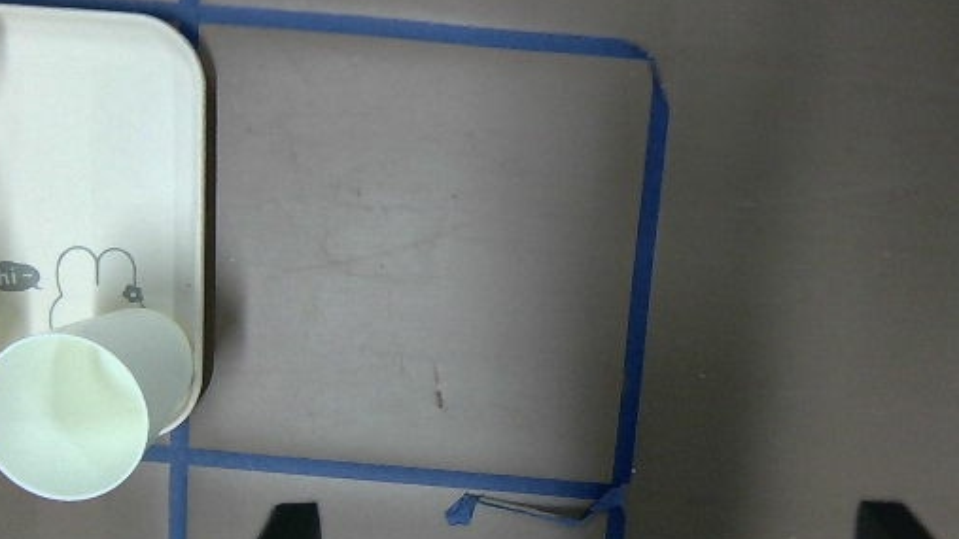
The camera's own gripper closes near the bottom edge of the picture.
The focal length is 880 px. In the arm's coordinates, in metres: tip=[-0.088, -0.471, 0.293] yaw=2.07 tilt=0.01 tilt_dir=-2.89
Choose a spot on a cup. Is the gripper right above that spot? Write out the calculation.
Cup: pixel (76, 399)
Going straight down, the gripper lands at: (555, 253)
Offset right in the picture ≈ -0.247 m
Offset up in the picture ≈ -0.068 m
Picture right, in the arm's axes = (cos(yaw), sin(yaw)) = (cos(2.07), sin(2.07)) = (-0.479, 0.878)
Picture up, in the arm's axes = (-sin(yaw), cos(yaw)) = (-0.878, -0.479)
Move = offset right * picture right + offset up * picture up = -0.247 * (-0.479, 0.878) + (-0.068) * (-0.878, -0.479) = (0.178, -0.184) m
Goal = tip + move = (-0.088, -0.471) + (0.178, -0.184) = (0.090, -0.655) m
Length of the move = sqrt(0.178^2 + (-0.184)^2) = 0.256 m
Lined up (within 0.02 m)? 0.256 >= 0.02, so no
